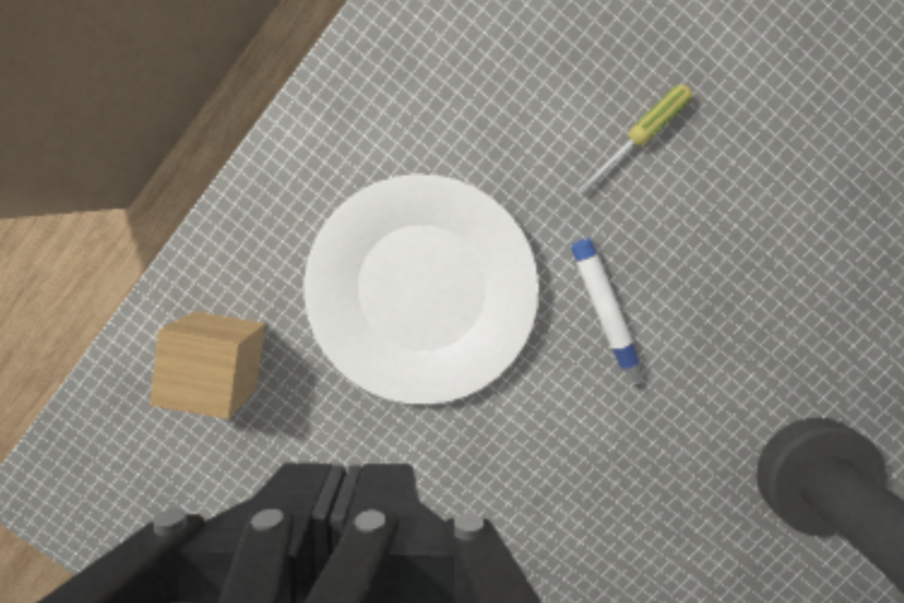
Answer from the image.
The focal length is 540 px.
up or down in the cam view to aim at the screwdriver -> Go up to aim at the screwdriver.
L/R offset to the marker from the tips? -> Roughly 132 mm to the right for the marker.
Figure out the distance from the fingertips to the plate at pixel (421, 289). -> 307 mm in a straight line.
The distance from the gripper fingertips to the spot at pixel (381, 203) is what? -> 302 mm away.
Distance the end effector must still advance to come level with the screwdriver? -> 299 mm along the approach axis.
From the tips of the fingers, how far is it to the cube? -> Close to 299 mm.
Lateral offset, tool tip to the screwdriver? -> 158 mm to the right, more or less.
